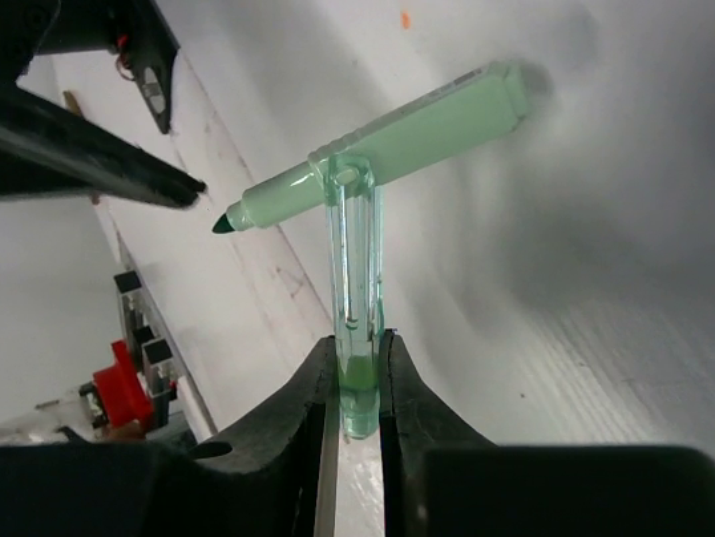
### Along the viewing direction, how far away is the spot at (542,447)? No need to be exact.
The spot at (542,447) sits about 3 centimeters away.

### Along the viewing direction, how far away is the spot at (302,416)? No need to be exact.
The spot at (302,416) sits about 9 centimeters away.

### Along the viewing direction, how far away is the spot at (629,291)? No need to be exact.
The spot at (629,291) sits about 12 centimeters away.

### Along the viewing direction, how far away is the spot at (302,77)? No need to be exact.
The spot at (302,77) sits about 21 centimeters away.

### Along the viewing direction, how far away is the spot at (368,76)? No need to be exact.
The spot at (368,76) sits about 17 centimeters away.

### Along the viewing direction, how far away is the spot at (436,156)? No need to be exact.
The spot at (436,156) sits about 11 centimeters away.

